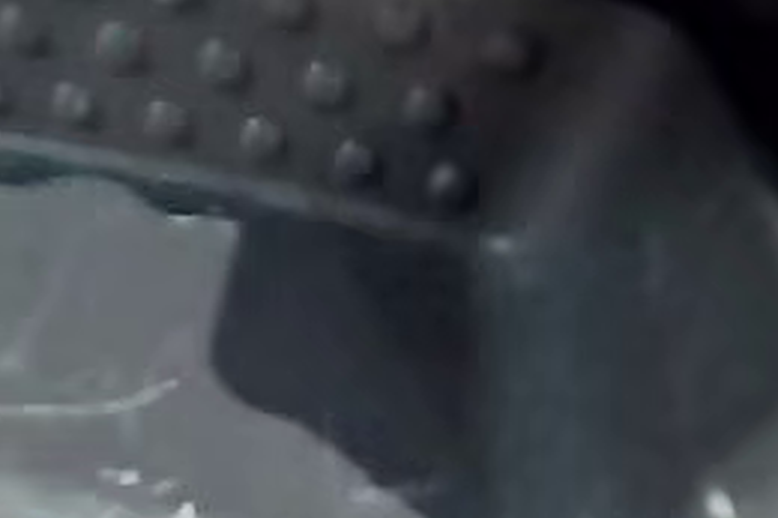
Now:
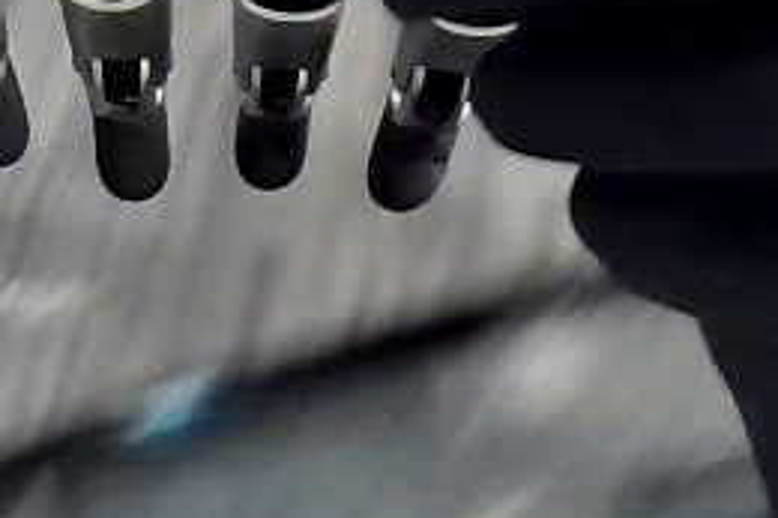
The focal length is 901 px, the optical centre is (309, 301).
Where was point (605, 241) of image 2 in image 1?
on the gripper
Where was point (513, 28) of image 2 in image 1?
on the gripper
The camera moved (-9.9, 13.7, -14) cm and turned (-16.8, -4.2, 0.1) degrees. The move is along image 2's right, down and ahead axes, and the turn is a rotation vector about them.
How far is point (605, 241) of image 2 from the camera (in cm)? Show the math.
Match in image 1: it moves with the camera, so can't triangulate
Depth by eye ≈ 9.1 cm
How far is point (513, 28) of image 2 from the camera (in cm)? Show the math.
Match in image 1: it moves with the camera, so can't triangulate
Depth by eye ≈ 8.1 cm
